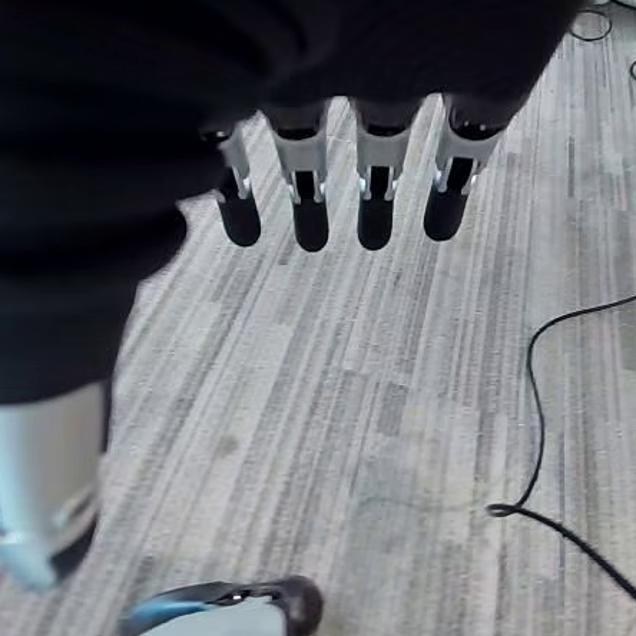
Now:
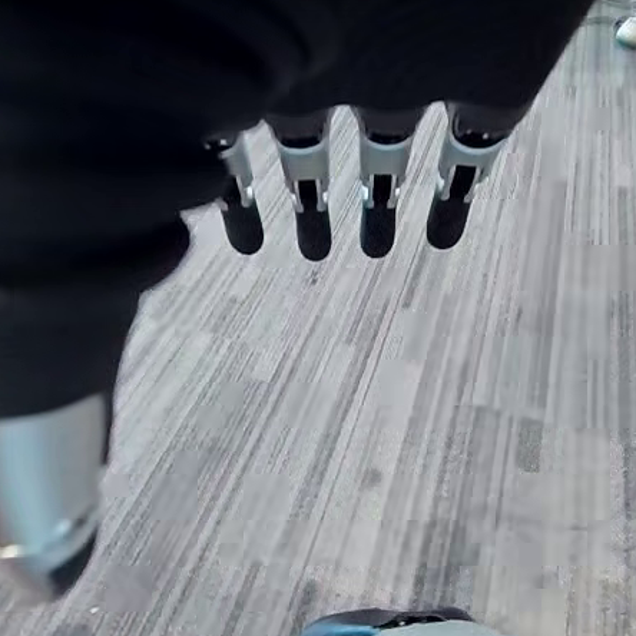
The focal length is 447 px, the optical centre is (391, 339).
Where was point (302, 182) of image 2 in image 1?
on the gripper
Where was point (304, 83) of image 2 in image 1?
on the gripper
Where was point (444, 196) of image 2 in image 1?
on the gripper
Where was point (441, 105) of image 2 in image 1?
on the gripper
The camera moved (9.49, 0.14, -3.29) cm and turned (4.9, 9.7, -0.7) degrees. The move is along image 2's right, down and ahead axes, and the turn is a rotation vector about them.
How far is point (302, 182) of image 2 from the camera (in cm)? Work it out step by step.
Match in image 1: it moves with the camera, so can't triangulate
Estimated depth ≈ 15.1 cm
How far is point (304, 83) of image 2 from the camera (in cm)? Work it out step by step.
Match in image 1: it moves with the camera, so can't triangulate
Estimated depth ≈ 8.9 cm
